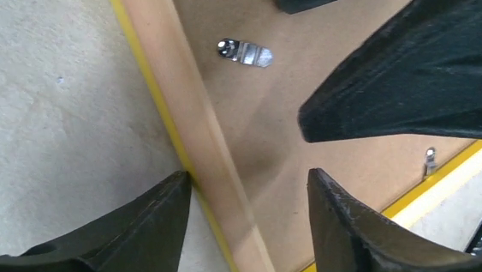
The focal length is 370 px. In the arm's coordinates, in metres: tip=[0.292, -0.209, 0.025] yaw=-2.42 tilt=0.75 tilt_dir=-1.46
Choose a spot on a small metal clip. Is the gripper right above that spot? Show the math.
Small metal clip: at (246, 53)
Going straight down, the gripper lands at: (243, 171)
Offset right in the picture ≈ 0.000 m
Offset up in the picture ≈ 0.049 m
Picture right, in the arm's axes = (cos(yaw), sin(yaw)) = (cos(-2.42), sin(-2.42)) = (-0.751, -0.661)
Picture up, in the arm's axes = (-sin(yaw), cos(yaw)) = (0.661, -0.751)
Move = offset right * picture right + offset up * picture up = 0.000 * (-0.751, -0.661) + 0.049 * (0.661, -0.751) = (0.032, -0.037) m
Goal = tip + move = (0.292, -0.209) + (0.032, -0.037) = (0.324, -0.246) m
Length of the move = sqrt(0.032^2 + (-0.037)^2) = 0.049 m
Lined up (within 0.02 m)? 0.049 >= 0.02, so no
